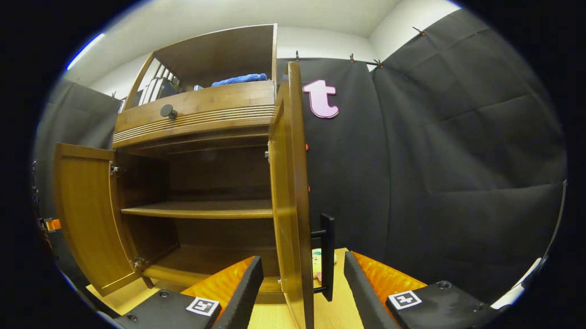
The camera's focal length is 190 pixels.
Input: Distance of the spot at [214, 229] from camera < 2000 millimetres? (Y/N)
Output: Y
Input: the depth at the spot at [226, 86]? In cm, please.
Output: 43.6 centimetres
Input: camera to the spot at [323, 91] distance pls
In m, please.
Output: 1.001 metres
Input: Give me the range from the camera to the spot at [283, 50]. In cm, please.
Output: 110.2 centimetres
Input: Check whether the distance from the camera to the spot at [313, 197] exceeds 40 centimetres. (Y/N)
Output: Y
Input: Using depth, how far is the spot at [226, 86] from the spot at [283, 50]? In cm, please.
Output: 99.5 centimetres
